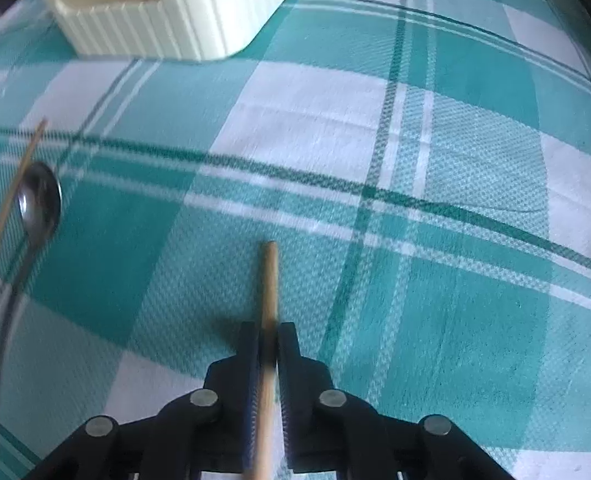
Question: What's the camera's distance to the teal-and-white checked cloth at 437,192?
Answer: 14.8 cm

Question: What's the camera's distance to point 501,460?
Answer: 10.1 cm

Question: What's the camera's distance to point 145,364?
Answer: 12.3 cm

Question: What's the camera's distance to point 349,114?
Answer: 16.5 cm

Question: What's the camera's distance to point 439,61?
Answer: 18.1 cm

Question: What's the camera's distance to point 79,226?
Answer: 14.8 cm

